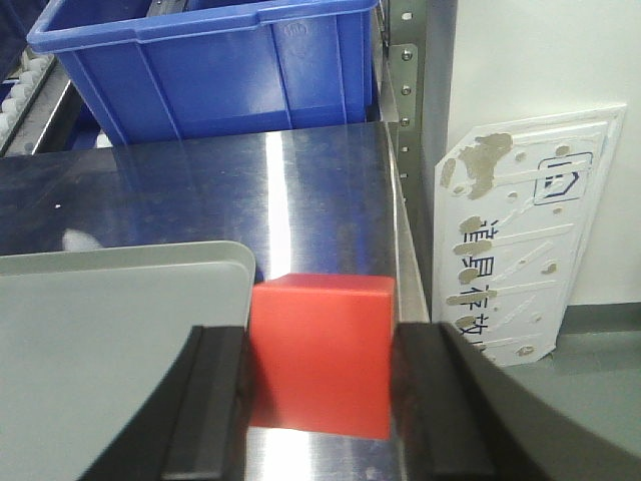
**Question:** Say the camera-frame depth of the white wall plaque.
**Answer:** About 96.5 cm.

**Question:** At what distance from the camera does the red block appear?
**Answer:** About 11.0 cm.

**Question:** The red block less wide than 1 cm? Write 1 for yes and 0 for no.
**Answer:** 0

